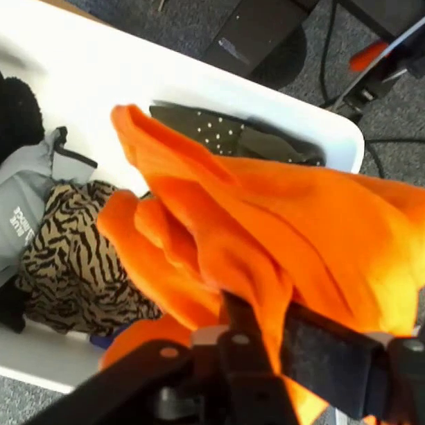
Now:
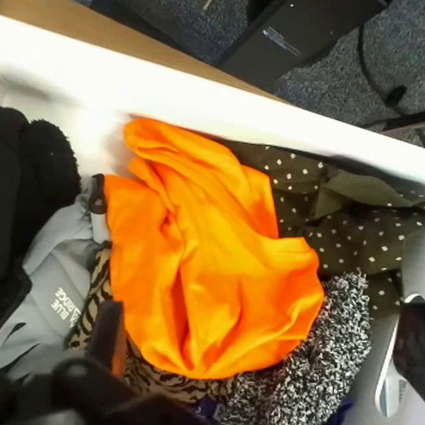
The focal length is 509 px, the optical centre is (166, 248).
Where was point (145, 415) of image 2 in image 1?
on the gripper
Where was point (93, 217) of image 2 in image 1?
[55, 158]
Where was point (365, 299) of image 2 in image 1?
hidden
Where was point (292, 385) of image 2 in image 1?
hidden
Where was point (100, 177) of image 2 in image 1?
[64, 129]
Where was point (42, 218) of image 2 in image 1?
[8, 150]
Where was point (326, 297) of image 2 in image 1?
hidden
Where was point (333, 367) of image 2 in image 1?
hidden
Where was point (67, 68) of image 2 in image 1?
[32, 27]
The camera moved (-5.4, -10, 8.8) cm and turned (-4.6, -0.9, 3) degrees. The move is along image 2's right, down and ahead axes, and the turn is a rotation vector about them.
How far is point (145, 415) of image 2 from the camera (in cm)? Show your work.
Same point in image 1: it moves with the camera, so can't triangulate
Estimated depth ≈ 9.2 cm
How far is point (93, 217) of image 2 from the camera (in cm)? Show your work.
Same point in image 1: (55, 158)
Lens distortion: small
With the camera's turn undone = (55, 158) rotated by (4.6, 0.9, -3) degrees = (56, 121)
Parallax in y = 121 - 217 = -96 px
Pixels from centre = 121 - 248 = -127 px
Depth = (focal length · move down - pixels from centre · move ahead) / parallax = (509 · (-10) - (-127) · 8.8) / (-96) = (-5090 - (-1117.6)) / (-96) = -3972.4 / (-96) = 41.4 cm
